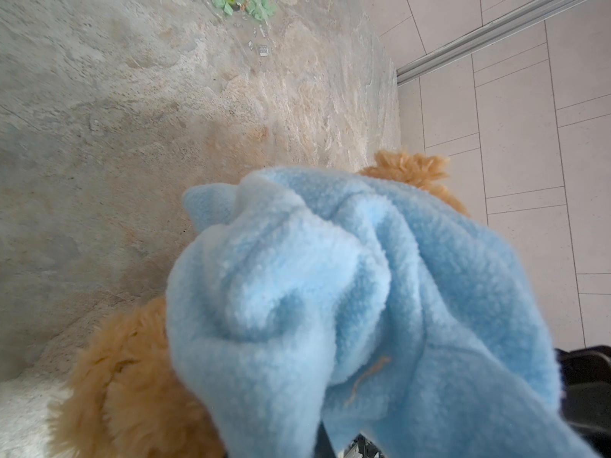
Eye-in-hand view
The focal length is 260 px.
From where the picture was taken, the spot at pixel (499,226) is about 67.6 centimetres away.
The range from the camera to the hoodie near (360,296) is 7.3 centimetres.
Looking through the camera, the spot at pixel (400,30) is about 69.7 centimetres away.
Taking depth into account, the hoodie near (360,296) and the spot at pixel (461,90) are 86.2 centimetres apart.
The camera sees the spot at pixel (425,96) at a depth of 79.8 centimetres.
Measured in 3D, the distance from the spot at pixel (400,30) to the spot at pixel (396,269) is 80.1 centimetres.
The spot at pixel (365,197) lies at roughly 8.9 centimetres from the camera.
